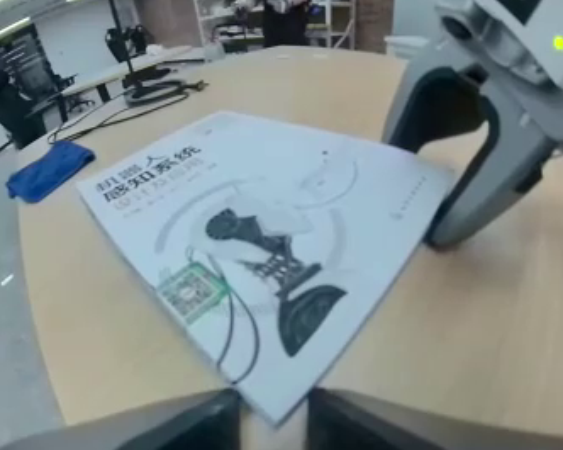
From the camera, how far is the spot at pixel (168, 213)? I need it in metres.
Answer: The camera sees the spot at pixel (168, 213) at a depth of 0.156 m.
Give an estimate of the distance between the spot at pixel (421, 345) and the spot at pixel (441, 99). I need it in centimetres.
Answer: The distance of the spot at pixel (421, 345) from the spot at pixel (441, 99) is about 16.4 cm.
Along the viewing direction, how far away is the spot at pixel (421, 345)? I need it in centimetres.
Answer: Measured from the camera, the spot at pixel (421, 345) is 11.1 cm away.
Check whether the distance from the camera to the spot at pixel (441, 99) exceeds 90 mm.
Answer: yes
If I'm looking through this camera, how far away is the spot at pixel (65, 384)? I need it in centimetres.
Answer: The z-distance from the camera to the spot at pixel (65, 384) is 9.7 cm.
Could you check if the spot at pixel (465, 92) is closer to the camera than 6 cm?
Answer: no
